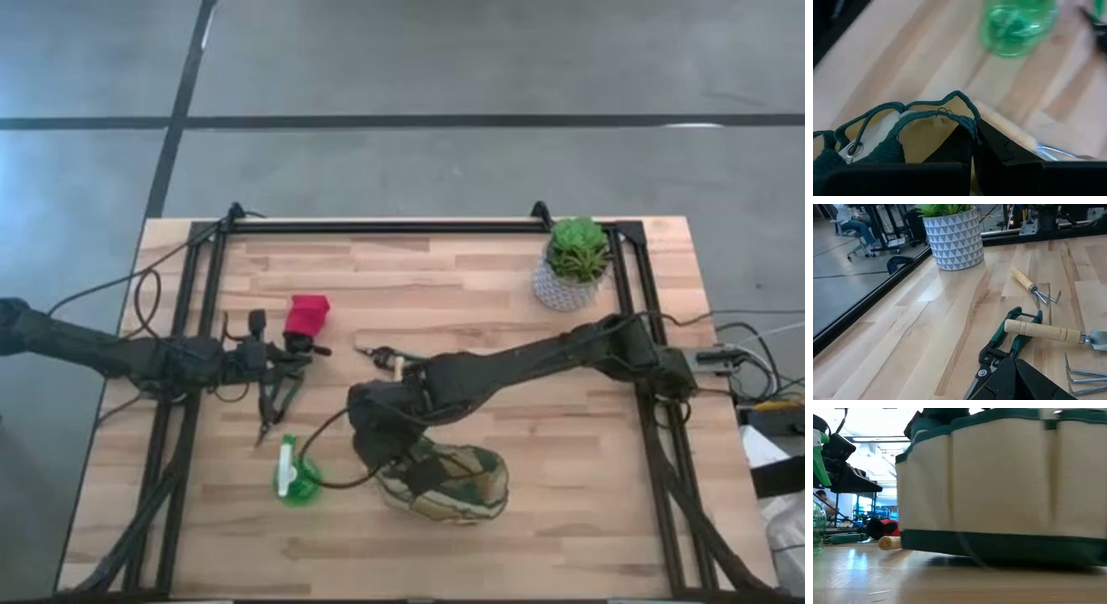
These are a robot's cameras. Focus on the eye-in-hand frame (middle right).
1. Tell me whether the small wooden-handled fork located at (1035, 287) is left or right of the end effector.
right
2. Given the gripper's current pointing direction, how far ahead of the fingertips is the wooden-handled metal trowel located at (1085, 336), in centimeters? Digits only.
15.7
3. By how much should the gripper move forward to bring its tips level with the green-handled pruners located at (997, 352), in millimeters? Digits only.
157
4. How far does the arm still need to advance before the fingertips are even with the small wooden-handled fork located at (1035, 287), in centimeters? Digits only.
30.8
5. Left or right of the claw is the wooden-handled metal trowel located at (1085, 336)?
right
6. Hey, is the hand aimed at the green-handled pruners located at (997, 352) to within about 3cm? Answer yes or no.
No
